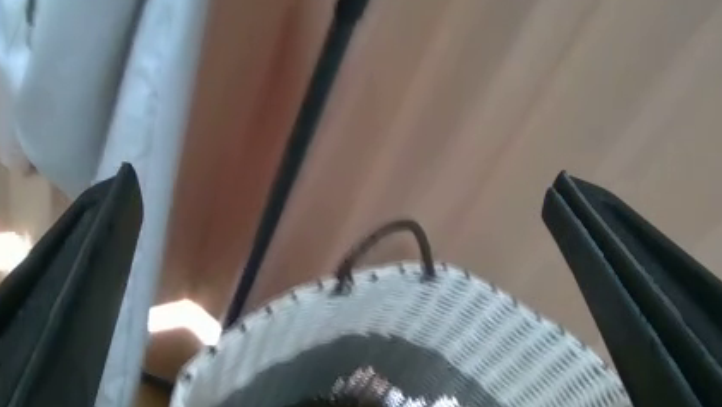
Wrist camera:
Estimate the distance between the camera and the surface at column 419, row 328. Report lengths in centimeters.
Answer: Looks like 79.3 cm.
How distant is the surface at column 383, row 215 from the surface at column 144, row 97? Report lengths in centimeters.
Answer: That's roughly 54.4 cm.
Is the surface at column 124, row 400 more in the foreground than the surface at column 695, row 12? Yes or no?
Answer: Yes
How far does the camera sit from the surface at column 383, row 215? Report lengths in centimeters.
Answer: Roughly 83.3 cm.
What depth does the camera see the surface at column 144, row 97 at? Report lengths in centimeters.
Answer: Roughly 32.0 cm.
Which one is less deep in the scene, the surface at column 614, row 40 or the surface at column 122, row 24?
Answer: The surface at column 122, row 24, it seems.
